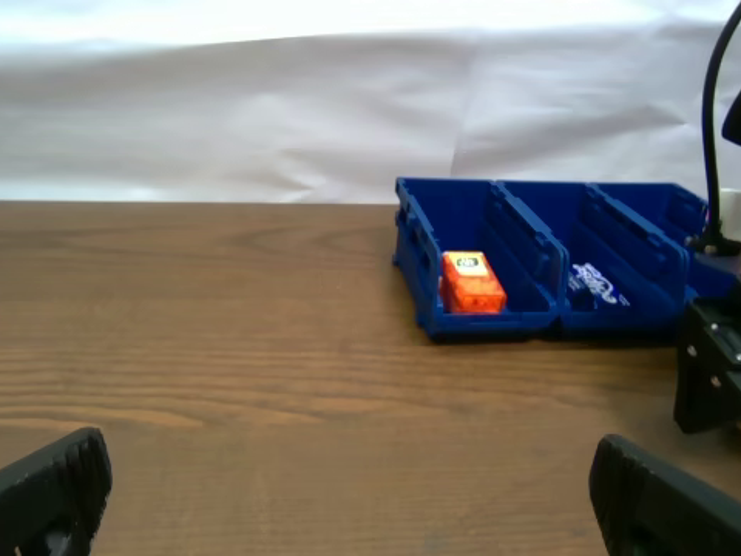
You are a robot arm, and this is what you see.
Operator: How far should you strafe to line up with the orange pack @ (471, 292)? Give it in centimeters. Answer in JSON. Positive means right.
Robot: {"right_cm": 8.5}
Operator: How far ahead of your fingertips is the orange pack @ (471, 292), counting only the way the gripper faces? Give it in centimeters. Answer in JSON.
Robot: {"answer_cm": 27.9}
